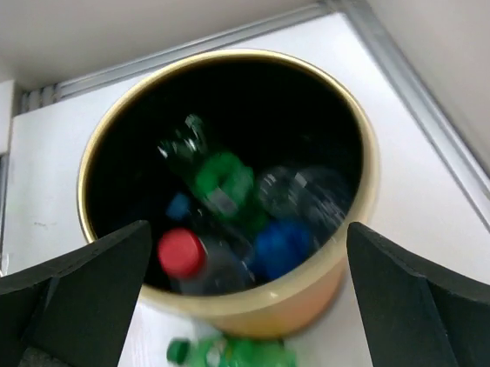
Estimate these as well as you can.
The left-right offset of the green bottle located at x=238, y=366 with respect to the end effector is 0.7 in to the left.
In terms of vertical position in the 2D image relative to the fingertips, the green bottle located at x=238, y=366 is further down.
